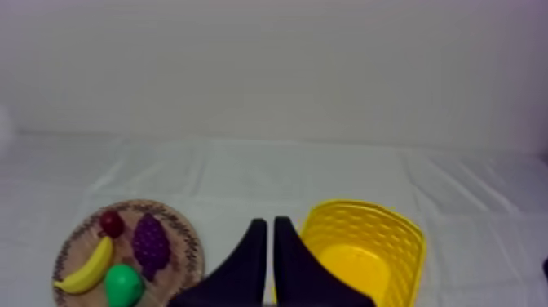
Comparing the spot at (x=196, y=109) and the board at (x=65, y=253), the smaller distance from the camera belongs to the board at (x=65, y=253).
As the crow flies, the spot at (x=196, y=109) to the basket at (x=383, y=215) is 467 millimeters.
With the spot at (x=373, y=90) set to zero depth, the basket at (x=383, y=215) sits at -178 millimeters.
